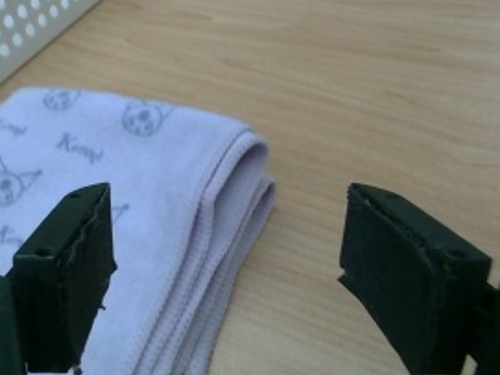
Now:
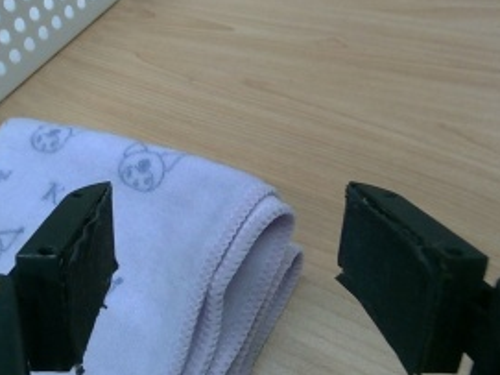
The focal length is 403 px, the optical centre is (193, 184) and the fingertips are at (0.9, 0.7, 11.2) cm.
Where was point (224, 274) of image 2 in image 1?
[213, 187]
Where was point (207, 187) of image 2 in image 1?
[197, 128]
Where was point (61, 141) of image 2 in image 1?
[71, 100]
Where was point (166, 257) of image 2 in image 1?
[165, 184]
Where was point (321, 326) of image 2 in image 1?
[292, 243]
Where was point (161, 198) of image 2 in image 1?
[159, 140]
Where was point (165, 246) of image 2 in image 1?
[163, 176]
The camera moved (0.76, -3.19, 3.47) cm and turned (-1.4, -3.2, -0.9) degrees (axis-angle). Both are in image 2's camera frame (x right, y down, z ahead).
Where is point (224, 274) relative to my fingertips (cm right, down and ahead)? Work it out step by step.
Same point in image 1: (213, 187)
Lens distortion: small
Corrected for the turn = (213, 187) rotated by (1.4, 3.2, 0.9) degrees = (236, 178)
Shift in y = 178 - 274 = -96 px
Pixels from centre = 178 - 184 = -6 px
Depth = (focal length * move down - pixels from centre * move ahead) / shift = (403 * (-3.19) - (-6) * 3.47) / (-96) = (-1285.57 - (-20.82)) / (-96) = -1264.75 / (-96) = 13.2 cm
Right of the camera = (x - centre x) * depth / focal length = (224 - 193) * 13.2 / 403 = 1.0 cm
Down from the camera = (y - centre y) * depth / focal length = (274 - 184) * 13.2 / 403 = 2.9 cm
From the fingertips = (right, down, depth) - fingertips = (1.0, 2.9, 13.2) - (0.9, 0.7, 11.2) = (0.1, 2.2, 2.0) cm
Between the fingers? no
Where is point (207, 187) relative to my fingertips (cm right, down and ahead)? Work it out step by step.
Same point in image 1: (197, 128)
Lens distortion: small
Corrected for the turn = (197, 128) rotated by (1.4, 3.2, 0.9) degrees = (221, 118)
Shift in y = 118 - 187 = -69 px
Pixels from centre = 118 - 184 = -66 px
Depth = (focal length * move down - pixels from centre * move ahead) / shift = (403 * (-3.19) - (-66) * 3.47) / (-69) = (-1285.57 - (-229.02)) / (-69) = -1056.55 / (-69) = 15.3 cm
Right of the camera = (x - centre x) * depth / focal length = (207 - 193) * 15.3 / 403 = 0.5 cm
Down from the camera = (y - centre y) * depth / focal length = (187 - 184) * 15.3 / 403 = 0.1 cm
From the fingertips = (right, down, depth) - fingertips = (0.5, 0.1, 15.3) - (0.9, 0.7, 11.2) = (-0.4, -0.6, 4.1) cm
Between the fingers? no
